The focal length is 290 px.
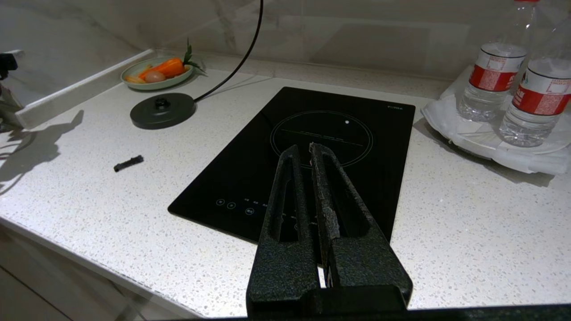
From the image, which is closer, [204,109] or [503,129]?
[503,129]

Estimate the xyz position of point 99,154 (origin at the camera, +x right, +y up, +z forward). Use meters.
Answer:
(-0.357, 0.018, 0.549)

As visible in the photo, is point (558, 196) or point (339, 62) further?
point (339, 62)

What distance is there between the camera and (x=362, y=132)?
1.774ft

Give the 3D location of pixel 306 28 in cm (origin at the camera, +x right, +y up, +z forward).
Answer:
(4.9, 31.9, 67.2)

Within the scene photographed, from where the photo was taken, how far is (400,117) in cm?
57.3

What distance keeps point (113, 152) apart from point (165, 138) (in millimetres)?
97

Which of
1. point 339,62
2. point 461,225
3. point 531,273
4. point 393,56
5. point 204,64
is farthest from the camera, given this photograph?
point 204,64

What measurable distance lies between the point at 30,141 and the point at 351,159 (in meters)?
0.65

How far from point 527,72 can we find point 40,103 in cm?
92.7

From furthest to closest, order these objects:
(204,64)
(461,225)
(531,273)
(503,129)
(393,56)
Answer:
(204,64)
(393,56)
(503,129)
(461,225)
(531,273)

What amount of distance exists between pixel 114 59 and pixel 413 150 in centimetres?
79.7

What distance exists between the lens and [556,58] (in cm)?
37.5

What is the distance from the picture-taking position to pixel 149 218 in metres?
0.42

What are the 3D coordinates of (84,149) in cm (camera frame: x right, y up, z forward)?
(-39.8, 2.9, 56.5)

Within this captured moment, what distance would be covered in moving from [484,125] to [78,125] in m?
0.81

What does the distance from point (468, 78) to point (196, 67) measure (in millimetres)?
654

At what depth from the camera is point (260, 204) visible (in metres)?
0.42

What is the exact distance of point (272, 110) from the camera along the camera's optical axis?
0.62 m

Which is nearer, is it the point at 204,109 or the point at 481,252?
the point at 481,252

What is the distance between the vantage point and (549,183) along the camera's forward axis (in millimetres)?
423

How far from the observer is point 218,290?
33.2 cm

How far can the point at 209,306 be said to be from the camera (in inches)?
12.54
